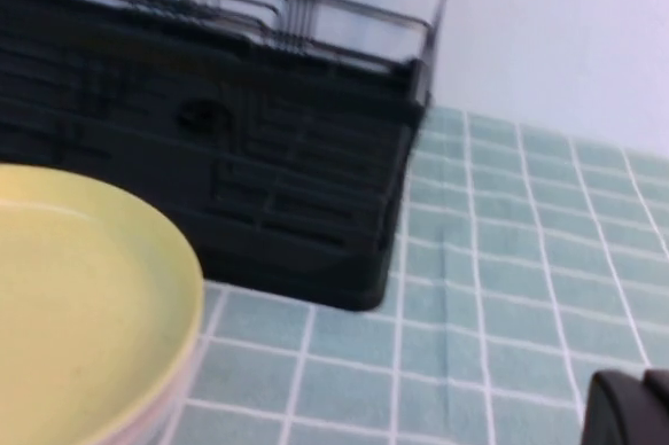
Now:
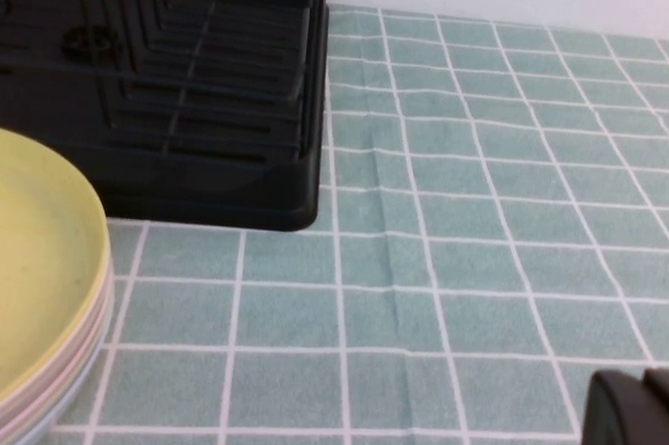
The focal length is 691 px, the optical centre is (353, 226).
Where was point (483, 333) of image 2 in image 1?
[530, 439]
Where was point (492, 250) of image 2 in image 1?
[547, 357]
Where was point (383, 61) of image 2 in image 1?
[463, 161]
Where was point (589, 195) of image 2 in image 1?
[646, 316]
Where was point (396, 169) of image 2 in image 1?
[463, 265]
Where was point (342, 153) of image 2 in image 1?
[414, 244]
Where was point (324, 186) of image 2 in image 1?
[393, 274]
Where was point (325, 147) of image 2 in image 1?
[398, 236]
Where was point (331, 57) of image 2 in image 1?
[415, 152]
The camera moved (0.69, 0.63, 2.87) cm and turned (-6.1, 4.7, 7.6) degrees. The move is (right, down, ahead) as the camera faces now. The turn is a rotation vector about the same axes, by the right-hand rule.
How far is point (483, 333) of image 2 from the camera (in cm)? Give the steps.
In image 1: (530, 439)
Lens distortion: small
With the camera's turn undone = (530, 439) rotated by (6.1, -4.7, -7.6) degrees = (488, 337)
Shift in x = 488 - 483 = 5 px, too small to triangulate
Depth by eye ≈ 34.7 cm
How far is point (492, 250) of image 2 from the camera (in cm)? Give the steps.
In image 1: (547, 357)
Lens distortion: small
With the camera's turn undone = (547, 357) rotated by (6.1, -4.7, -7.6) degrees = (495, 258)
Shift in y = 258 - 250 = 8 px, too small to triangulate
Depth by eye ≈ 39.5 cm
